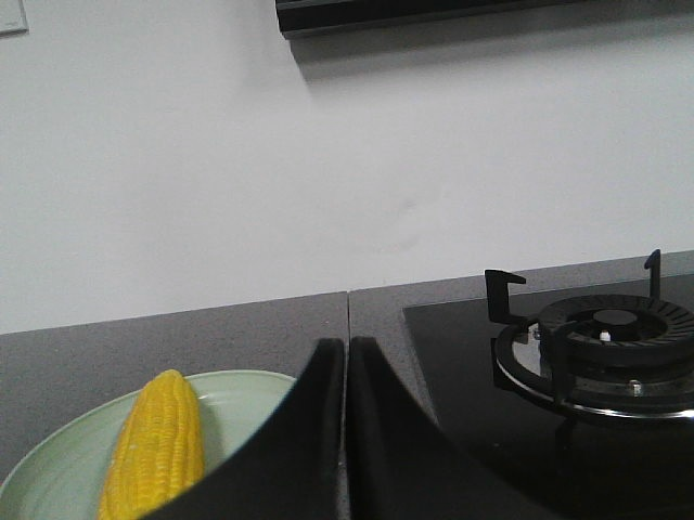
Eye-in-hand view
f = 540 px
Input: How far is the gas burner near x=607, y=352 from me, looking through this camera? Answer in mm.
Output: Roughly 398 mm
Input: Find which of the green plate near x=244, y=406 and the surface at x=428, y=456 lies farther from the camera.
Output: The green plate near x=244, y=406
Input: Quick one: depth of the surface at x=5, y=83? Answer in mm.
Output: Roughly 599 mm
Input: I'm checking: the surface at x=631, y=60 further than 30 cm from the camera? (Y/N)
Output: Y
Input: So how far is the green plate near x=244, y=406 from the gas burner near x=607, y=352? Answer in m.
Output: Roughly 0.268 m
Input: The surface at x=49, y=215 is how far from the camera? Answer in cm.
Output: Roughly 64.9 cm
